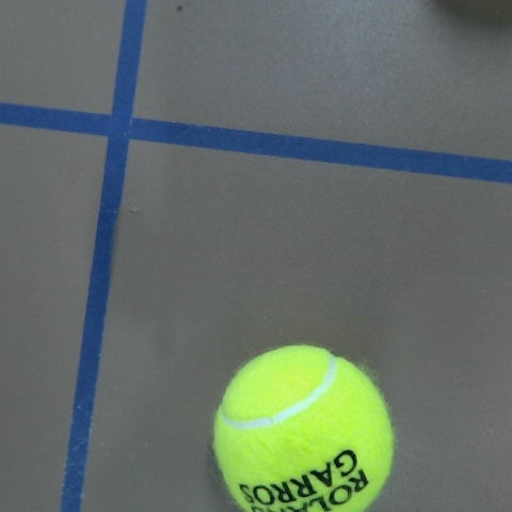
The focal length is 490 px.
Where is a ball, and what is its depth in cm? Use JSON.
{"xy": [305, 437], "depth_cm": 16.7}
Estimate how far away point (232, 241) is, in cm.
22.9
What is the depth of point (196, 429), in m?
0.235
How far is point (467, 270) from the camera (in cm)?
22.2
